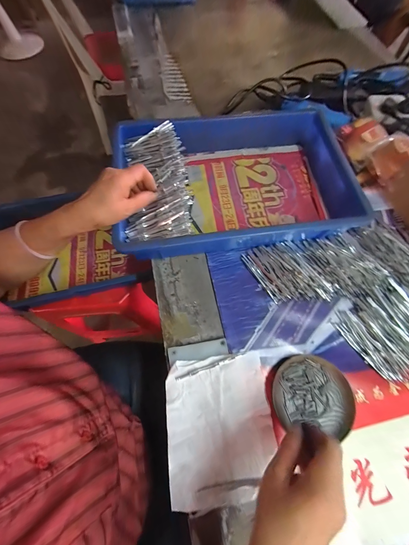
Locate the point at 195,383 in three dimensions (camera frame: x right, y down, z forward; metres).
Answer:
(-0.013, 0.166, 0.317)

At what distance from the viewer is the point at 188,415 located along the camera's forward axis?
0.994 ft

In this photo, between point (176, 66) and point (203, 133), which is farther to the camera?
point (176, 66)

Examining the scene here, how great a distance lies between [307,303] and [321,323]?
3.9cm

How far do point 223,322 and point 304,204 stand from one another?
30.3 cm

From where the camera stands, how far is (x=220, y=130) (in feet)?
1.53

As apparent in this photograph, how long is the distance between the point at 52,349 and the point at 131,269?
304 millimetres

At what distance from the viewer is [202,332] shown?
0.36m

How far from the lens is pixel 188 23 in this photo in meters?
0.81

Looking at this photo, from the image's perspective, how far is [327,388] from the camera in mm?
324

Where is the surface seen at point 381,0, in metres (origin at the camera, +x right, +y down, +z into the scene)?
(0.843, -1.297, 1.012)

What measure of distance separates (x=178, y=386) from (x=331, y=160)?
54.3cm

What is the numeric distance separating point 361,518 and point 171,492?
0.25 m

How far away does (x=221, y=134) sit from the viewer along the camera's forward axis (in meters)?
0.47

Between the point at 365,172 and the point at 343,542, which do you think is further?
the point at 365,172

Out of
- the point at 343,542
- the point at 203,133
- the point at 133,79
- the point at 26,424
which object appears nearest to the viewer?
the point at 26,424

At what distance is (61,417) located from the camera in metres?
0.23

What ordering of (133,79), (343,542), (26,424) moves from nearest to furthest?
(26,424) → (343,542) → (133,79)

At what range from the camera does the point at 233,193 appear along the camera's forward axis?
0.46 m

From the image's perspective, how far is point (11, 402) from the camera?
0.675ft

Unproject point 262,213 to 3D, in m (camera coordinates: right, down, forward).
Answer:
(0.121, -0.122, 0.439)

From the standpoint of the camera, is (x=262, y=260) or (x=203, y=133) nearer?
(x=262, y=260)

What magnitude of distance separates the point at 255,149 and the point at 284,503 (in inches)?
23.52
